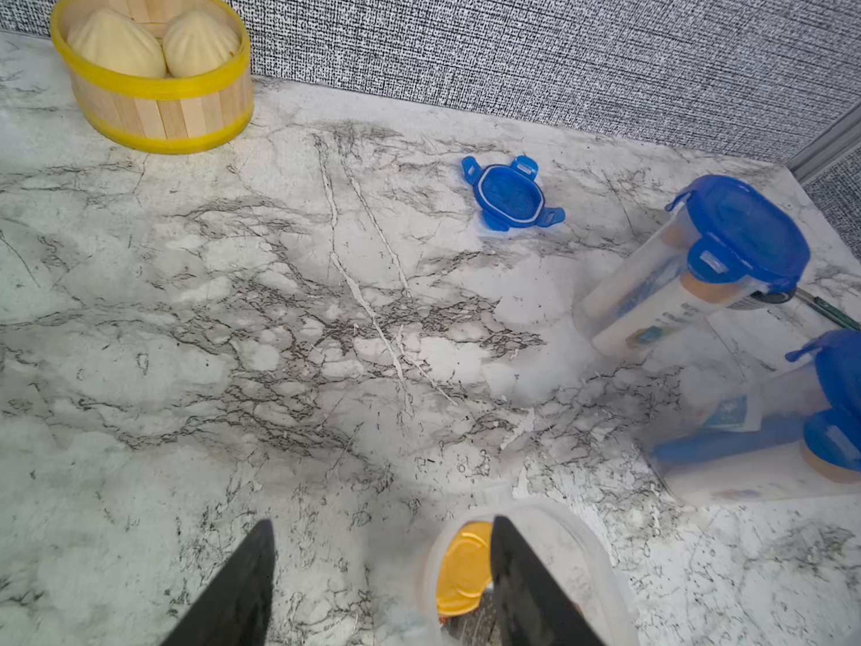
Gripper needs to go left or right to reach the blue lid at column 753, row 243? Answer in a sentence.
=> Measured against the claw, the blue lid at column 753, row 243 lies right.
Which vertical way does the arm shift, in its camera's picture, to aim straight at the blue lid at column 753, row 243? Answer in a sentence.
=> From the wrist cam's viewpoint, getting the tool on the blue lid at column 753, row 243 means going up.
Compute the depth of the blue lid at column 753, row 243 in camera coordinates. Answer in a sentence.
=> The blue lid at column 753, row 243 lies at roughly 25.3 centimeters from the camera.
